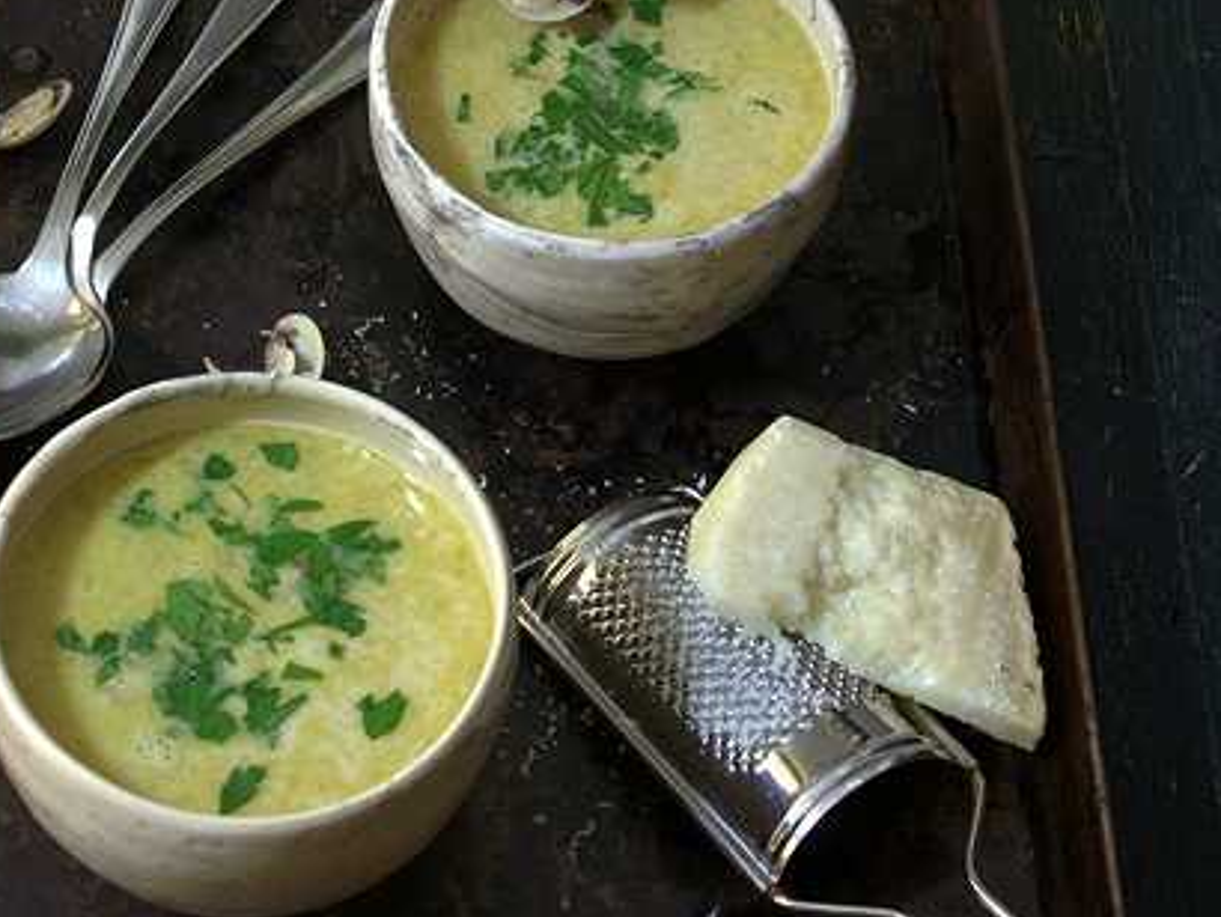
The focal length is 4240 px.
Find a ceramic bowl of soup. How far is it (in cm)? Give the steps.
Location: (242, 638)
Opposite edges: (16, 787), (474, 489)
Size in the image = sqrt((474 - 16)**2 + (787 - 489)**2) = 546 px
True size ~ 12.6 cm
Distance = focal length * true size / size in the image = 4240 * 12.6 / 546 = 97.8 cm
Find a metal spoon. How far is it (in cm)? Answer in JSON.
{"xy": [40, 290], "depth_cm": 109.4}
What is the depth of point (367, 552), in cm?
99.8
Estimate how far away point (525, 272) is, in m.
1.044
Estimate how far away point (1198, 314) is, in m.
1.189
